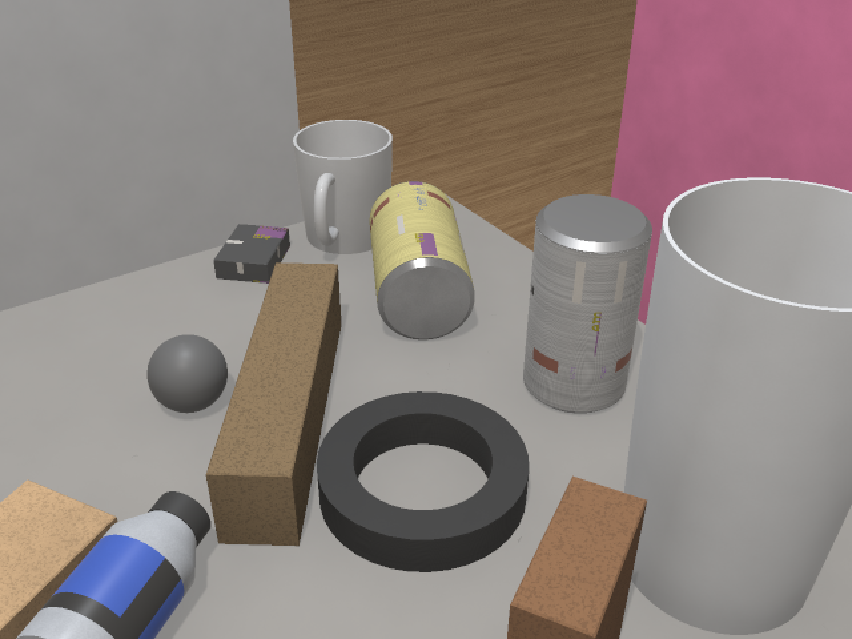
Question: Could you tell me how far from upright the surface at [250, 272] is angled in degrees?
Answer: 0

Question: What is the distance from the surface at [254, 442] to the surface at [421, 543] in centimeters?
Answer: 10

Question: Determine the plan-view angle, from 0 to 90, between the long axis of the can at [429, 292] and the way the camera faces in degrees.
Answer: 6

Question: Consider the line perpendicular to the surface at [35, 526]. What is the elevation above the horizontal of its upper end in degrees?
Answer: 90

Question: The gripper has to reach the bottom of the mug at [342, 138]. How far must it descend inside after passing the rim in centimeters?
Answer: 8

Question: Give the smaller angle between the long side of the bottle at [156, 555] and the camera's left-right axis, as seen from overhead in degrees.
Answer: 70

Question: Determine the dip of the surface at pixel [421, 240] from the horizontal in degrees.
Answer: 2

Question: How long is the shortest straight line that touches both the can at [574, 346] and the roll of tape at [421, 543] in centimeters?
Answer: 5

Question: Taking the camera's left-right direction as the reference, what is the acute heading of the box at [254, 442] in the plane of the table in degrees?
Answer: 88

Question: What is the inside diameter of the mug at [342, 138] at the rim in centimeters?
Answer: 7

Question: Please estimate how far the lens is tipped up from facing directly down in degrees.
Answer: 56

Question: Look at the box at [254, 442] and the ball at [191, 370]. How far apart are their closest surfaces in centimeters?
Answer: 2

